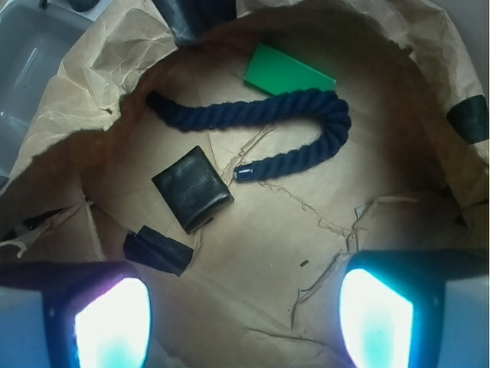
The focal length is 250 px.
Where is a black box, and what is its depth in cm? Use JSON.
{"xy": [192, 189], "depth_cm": 17.3}
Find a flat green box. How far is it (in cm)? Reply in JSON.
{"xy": [288, 73], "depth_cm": 17.3}
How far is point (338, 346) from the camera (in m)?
0.19
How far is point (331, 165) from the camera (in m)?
0.20
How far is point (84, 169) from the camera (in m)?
0.20
